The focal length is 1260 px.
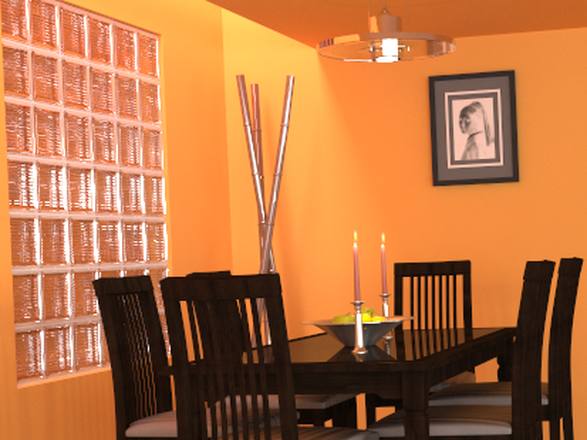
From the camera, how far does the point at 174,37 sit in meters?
5.09

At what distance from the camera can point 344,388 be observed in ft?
9.96

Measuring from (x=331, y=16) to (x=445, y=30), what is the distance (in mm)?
571

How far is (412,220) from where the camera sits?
5.24 meters

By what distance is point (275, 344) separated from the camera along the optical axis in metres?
2.74

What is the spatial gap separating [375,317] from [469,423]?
55 centimetres

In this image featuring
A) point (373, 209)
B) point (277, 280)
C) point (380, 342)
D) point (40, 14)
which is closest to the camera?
point (277, 280)

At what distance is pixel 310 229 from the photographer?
539 centimetres

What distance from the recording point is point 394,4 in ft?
14.7

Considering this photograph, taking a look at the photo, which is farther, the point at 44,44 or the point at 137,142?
the point at 137,142

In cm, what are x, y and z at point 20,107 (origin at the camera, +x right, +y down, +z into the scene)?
(-84, -35, 407)

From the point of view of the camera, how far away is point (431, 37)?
3.77 metres

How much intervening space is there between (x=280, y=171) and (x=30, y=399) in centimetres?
154

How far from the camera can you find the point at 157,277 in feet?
16.0

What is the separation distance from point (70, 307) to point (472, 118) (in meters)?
1.84

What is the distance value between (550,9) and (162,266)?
1.76 m

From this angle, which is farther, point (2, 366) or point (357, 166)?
point (357, 166)

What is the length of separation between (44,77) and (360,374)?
68.3 inches

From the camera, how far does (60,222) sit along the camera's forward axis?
4.25 meters

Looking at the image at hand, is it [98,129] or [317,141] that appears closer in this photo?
[98,129]

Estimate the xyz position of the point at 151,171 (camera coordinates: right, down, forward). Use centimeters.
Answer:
(-53, -18, 490)

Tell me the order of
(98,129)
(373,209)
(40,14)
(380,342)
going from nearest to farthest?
1. (380,342)
2. (40,14)
3. (98,129)
4. (373,209)

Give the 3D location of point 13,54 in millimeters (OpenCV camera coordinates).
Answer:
(-857, -509, 4059)
